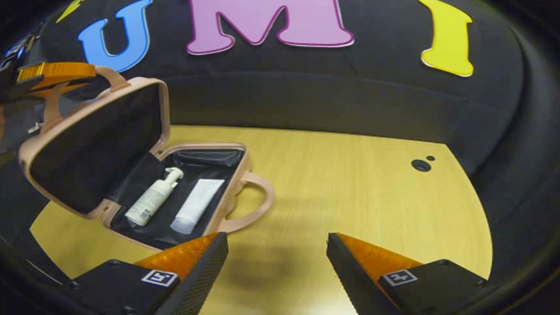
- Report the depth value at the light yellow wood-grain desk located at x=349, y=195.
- 359 mm
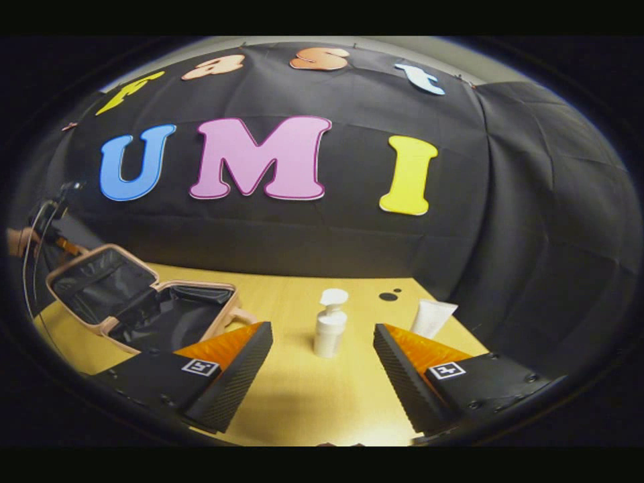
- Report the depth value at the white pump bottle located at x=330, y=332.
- 278 mm
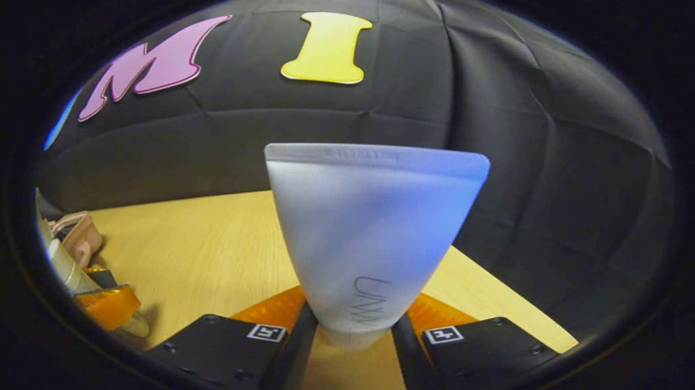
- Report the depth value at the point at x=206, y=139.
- 306 mm
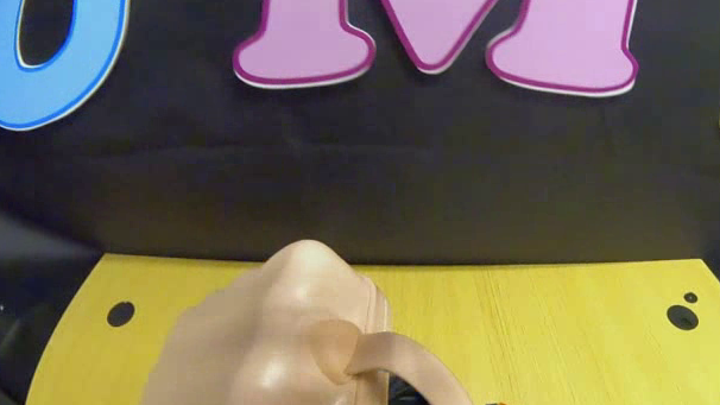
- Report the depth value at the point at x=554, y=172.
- 390 mm
